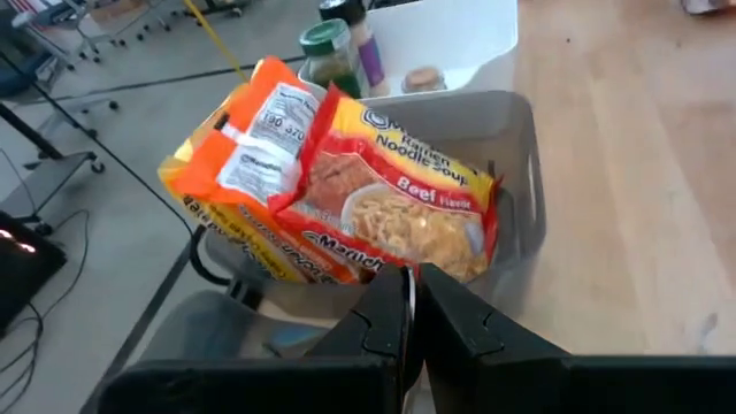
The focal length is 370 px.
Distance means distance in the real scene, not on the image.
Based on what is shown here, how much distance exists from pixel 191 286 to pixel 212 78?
1.955 m

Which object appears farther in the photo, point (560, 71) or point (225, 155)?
point (560, 71)

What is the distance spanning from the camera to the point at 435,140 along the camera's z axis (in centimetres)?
27.8

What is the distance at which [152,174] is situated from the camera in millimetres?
2147

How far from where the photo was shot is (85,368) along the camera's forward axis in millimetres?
1366

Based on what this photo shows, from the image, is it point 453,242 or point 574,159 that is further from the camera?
point 574,159

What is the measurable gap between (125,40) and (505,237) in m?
5.284

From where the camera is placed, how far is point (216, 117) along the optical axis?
0.714 feet

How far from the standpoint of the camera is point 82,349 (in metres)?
1.433

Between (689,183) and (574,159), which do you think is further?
(574,159)

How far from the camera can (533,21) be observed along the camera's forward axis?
453 millimetres

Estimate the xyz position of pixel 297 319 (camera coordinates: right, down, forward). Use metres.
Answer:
(-0.052, 0.076, 0.261)

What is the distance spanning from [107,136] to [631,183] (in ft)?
10.628

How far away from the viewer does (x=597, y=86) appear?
345 millimetres

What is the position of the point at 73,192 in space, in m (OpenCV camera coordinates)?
(-1.847, -0.112, 2.281)

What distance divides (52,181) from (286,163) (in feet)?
8.917

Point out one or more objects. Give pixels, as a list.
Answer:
- grey bin [518,173]

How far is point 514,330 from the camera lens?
0.215ft
